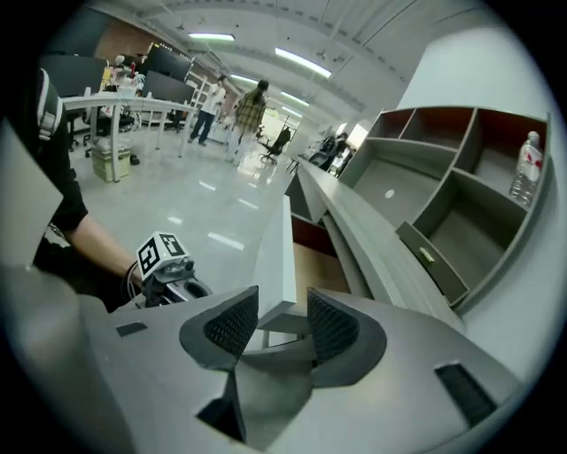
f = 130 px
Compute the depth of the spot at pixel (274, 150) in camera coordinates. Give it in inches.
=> about 155.4 in
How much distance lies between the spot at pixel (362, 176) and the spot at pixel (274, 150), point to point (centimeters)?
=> about 380.1 cm
